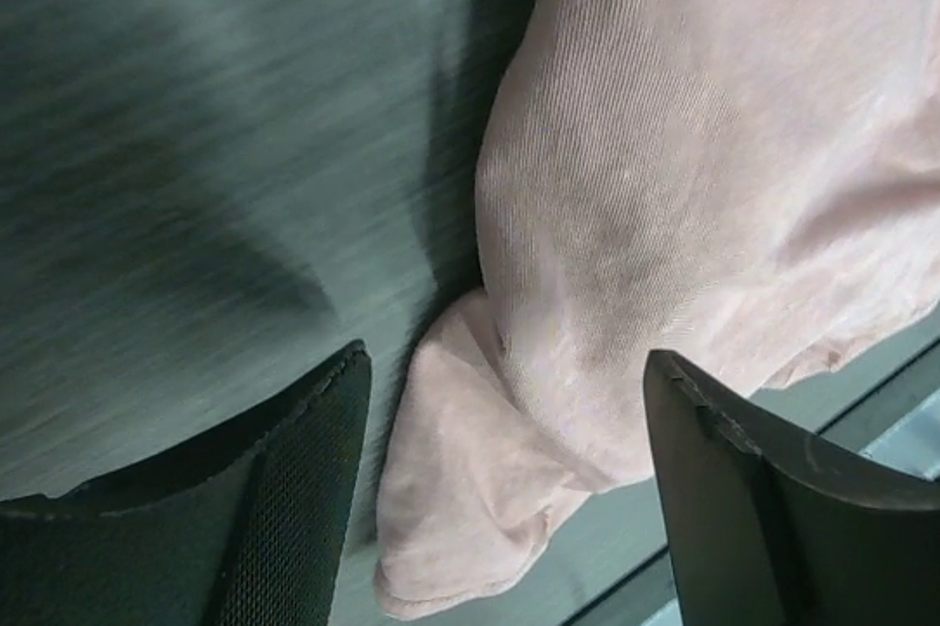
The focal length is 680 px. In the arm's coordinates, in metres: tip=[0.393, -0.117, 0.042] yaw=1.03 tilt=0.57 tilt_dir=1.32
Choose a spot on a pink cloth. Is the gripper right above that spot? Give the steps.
Pink cloth: at (793, 75)
Where the gripper would land: (451, 280)
Error right in the picture: about 0.062 m
Error up in the picture: about 0.052 m
Picture right, in the arm's axes = (cos(yaw), sin(yaw)) = (cos(1.03), sin(1.03)) = (0.515, 0.857)
Picture up, in the arm's axes = (-sin(yaw), cos(yaw)) = (-0.857, 0.515)
Move = error right * picture right + error up * picture up = 0.062 * (0.515, 0.857) + 0.052 * (-0.857, 0.515) = (-0.013, 0.080) m
Goal = tip + move = (0.393, -0.117) + (-0.013, 0.080) = (0.380, -0.037) m
Distance to move = sqrt((-0.013)^2 + 0.080^2) = 0.081 m
Lined up (within 0.02 m)? 0.081 >= 0.02, so no
